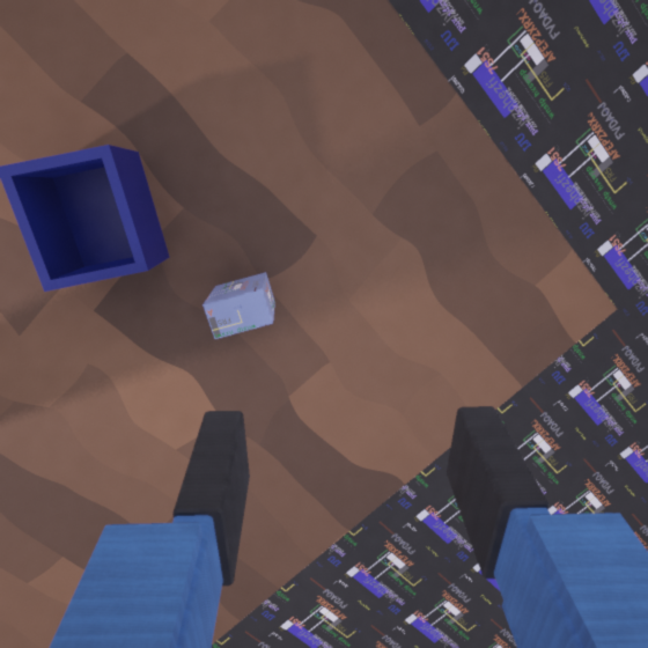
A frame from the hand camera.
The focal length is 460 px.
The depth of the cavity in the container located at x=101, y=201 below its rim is 5.6cm.
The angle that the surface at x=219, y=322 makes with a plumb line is 90 degrees.
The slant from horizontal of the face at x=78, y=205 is 0 degrees.
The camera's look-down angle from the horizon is 73 degrees.
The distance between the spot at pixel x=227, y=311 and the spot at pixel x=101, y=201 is 13.8cm.
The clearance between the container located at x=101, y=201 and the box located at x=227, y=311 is 4.4cm.
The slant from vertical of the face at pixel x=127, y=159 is 0 degrees.
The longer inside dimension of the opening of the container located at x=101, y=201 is 7.0cm.
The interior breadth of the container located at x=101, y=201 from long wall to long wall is 5.9cm.
